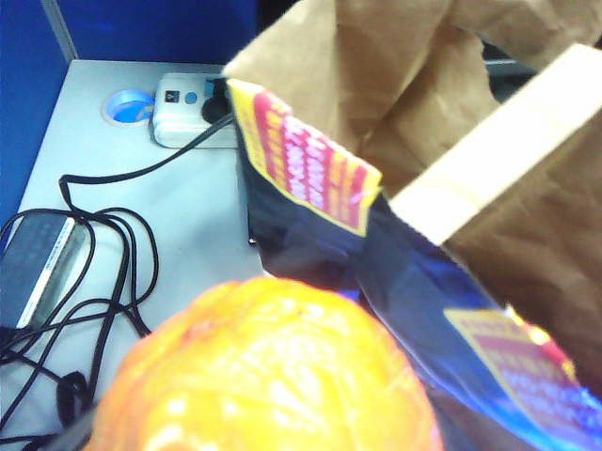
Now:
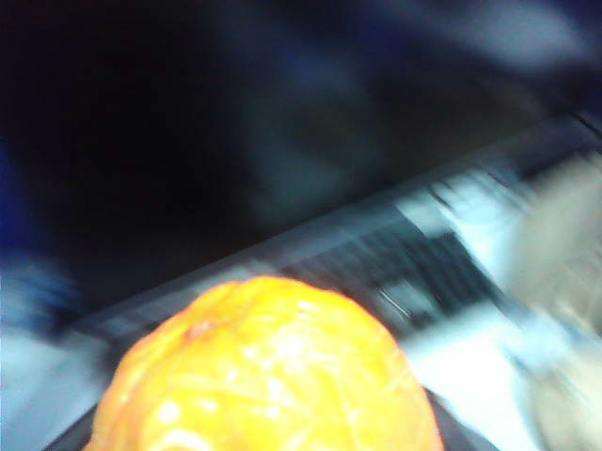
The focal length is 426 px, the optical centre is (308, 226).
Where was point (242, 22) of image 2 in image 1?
out of view
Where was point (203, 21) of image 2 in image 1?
out of view
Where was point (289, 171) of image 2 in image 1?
out of view
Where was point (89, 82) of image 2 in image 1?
out of view
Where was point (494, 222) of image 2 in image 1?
out of view
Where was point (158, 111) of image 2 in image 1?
out of view
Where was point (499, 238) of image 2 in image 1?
out of view
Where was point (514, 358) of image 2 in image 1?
out of view
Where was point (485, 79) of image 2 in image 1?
out of view
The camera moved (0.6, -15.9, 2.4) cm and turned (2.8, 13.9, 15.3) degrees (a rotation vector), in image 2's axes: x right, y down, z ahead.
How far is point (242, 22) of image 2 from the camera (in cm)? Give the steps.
Same point in image 1: out of view, so can't triangulate
Estimated depth ≈ 21.3 cm
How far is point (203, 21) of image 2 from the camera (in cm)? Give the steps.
Same point in image 1: out of view, so can't triangulate
Estimated depth ≈ 20.0 cm
